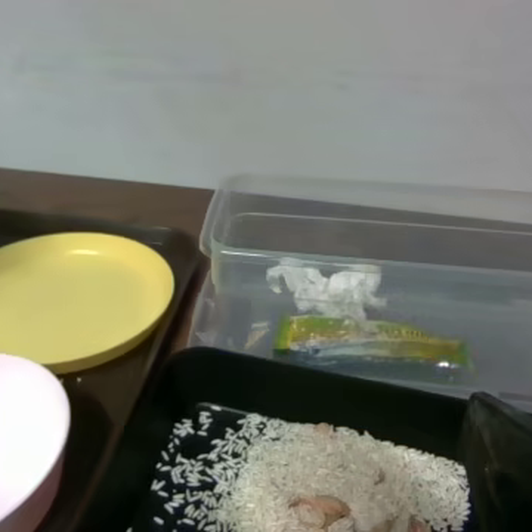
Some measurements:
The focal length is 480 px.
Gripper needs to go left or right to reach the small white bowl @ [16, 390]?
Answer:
left
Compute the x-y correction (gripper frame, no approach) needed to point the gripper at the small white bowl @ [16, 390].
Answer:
left 11.3 cm, then down 10.6 cm
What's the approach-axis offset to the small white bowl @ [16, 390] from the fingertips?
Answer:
14.4 cm
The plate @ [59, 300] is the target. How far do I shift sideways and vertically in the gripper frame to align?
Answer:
left 13.2 cm, then down 12.4 cm
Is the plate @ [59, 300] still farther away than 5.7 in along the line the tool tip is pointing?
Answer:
yes
